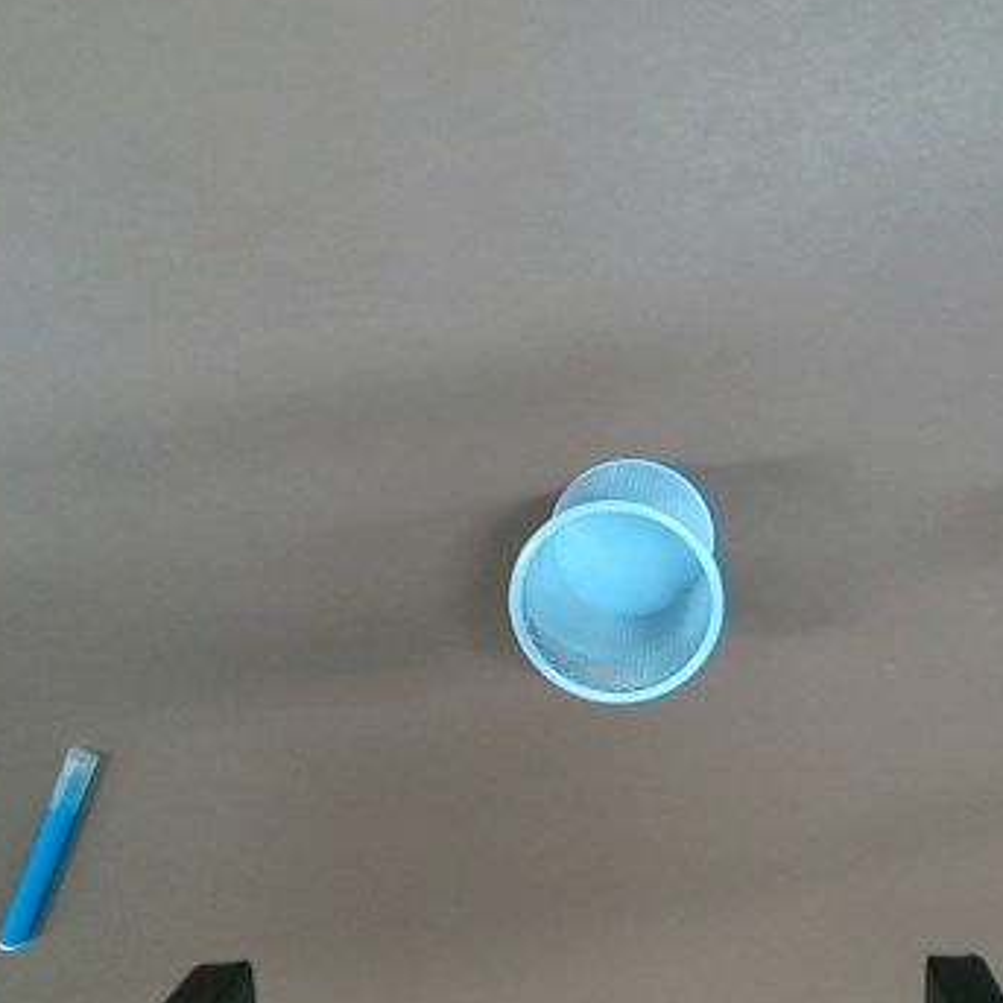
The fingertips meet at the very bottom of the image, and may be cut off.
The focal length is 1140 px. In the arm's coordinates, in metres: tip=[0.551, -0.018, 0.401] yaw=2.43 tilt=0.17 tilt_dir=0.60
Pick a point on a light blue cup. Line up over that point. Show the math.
Light blue cup: at (618, 592)
Where the gripper would land: (672, 459)
Gap right in the picture ~ -0.027 m
Gap up in the picture ~ -0.065 m
Picture right, in the arm's axes = (cos(yaw), sin(yaw)) = (cos(2.43), sin(2.43)) = (-0.757, 0.653)
Picture up, in the arm's axes = (-sin(yaw), cos(yaw)) = (-0.653, -0.757)
Move = gap right * picture right + gap up * picture up = -0.027 * (-0.757, 0.653) + (-0.065) * (-0.653, -0.757) = (0.063, 0.032) m
Goal = tip + move = (0.551, -0.018) + (0.063, 0.032) = (0.614, 0.014) m
Length of the move = sqrt(0.063**2 + 0.032**2) = 0.071 m
Lined up before moving (within 0.02 m)? 0.071 >= 0.02, so no
